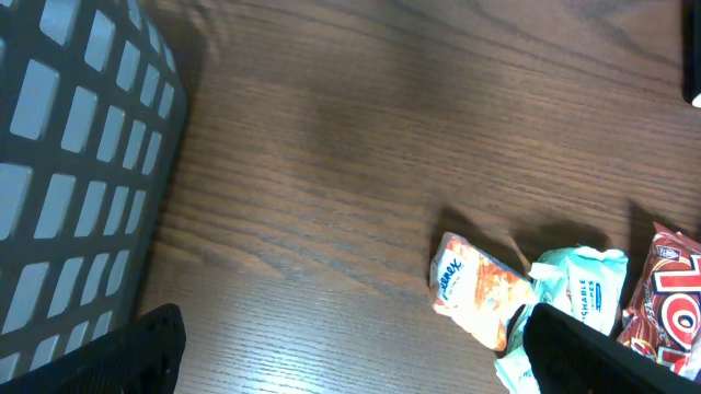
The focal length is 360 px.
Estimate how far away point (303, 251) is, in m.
0.258
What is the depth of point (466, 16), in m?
0.279
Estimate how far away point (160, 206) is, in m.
0.259
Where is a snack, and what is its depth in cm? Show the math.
Position in the image: (480, 291)
Edge pixels: (431, 263), (510, 316)
Span in the image = sqrt((510 - 431)^2 + (316 - 263)^2) = 95 px
Real span: about 5.7 cm
Depth = focal length * real span / span in the image = 360 * 5.7 / 95 = 21.6 cm
